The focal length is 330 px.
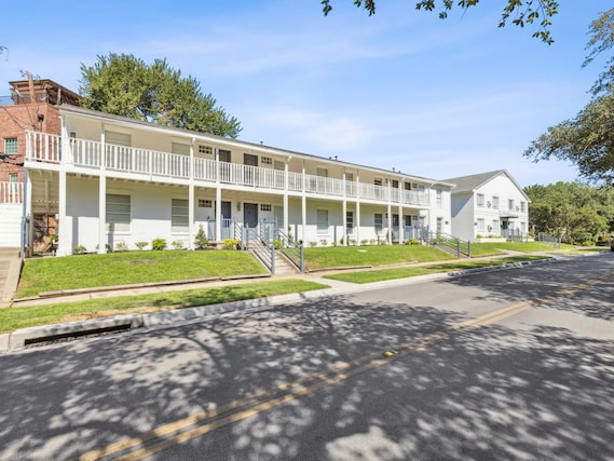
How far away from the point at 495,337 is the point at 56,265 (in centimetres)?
1313

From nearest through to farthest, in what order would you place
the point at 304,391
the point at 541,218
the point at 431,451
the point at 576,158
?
the point at 431,451 → the point at 304,391 → the point at 576,158 → the point at 541,218

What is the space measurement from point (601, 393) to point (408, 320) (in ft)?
11.2

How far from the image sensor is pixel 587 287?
10843 millimetres

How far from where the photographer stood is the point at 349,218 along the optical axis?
26.5 m

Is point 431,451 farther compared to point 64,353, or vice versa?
point 64,353

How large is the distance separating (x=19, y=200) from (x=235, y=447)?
22122 millimetres

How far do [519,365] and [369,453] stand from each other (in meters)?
2.93

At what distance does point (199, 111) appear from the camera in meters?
33.4

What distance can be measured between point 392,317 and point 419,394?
11.4 ft

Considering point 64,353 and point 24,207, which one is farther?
point 24,207

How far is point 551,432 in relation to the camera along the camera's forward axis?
9.48 ft

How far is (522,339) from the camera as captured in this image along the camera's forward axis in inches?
218

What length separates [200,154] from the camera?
19.1m

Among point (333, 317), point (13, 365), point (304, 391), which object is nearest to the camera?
point (304, 391)

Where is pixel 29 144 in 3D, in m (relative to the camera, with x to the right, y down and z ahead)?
(-10.80, -3.37, 13.15)

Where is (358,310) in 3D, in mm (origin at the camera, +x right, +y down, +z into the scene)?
(1224, 1878, 7841)

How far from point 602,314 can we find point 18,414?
10130 mm

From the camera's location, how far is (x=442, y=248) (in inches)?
1038

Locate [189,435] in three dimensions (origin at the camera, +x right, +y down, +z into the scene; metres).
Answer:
(-1.01, 1.77, 2.90)

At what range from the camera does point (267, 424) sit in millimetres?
3042

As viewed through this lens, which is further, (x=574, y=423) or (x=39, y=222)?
(x=39, y=222)

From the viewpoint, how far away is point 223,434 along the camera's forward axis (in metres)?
2.90
